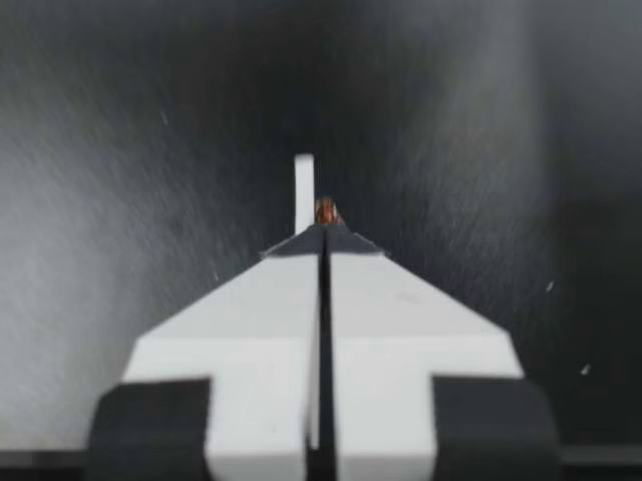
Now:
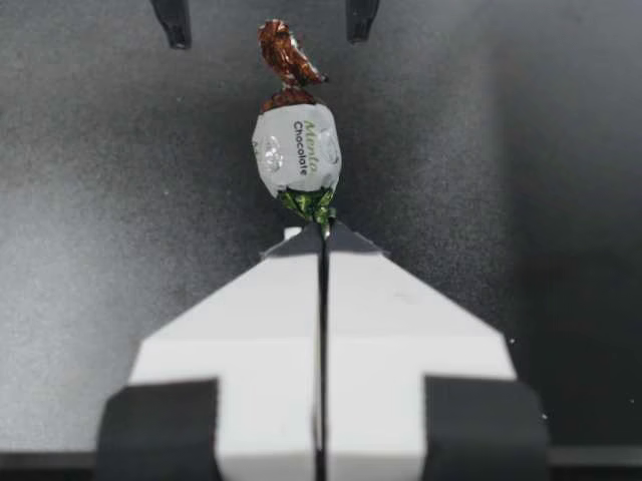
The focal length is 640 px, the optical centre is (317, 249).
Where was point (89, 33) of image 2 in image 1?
out of view
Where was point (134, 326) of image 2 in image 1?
[125, 266]
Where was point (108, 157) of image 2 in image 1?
[103, 85]
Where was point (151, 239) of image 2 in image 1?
[147, 174]
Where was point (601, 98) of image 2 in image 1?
out of view
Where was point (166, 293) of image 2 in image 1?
[161, 231]
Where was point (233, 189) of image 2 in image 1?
[239, 123]
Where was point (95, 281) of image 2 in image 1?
[83, 216]
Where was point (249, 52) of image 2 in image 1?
out of view
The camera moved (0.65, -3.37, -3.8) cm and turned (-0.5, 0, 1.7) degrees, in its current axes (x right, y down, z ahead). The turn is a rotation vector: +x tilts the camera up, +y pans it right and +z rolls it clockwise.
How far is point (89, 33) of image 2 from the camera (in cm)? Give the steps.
Same point in image 1: out of view, so can't triangulate
Depth ≈ 41.2 cm
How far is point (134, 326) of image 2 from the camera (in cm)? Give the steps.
Same point in image 1: (125, 266)
Lens distortion: small
With the camera's turn undone = (125, 266) rotated by (0.5, 0, -1.7) degrees = (126, 266)
Disparity in y = 266 − 326 = -60 px
Pixels from centre = 266 − 249 = 17 px
Depth = (focal length × move down − pixels from centre × move ahead) / disparity = (640 × (-3.37) − 17 × (-3.8)) / (-60) = (-2156.8 − (-64.6)) / (-60) = -2092.2 / (-60) = 34.9 cm
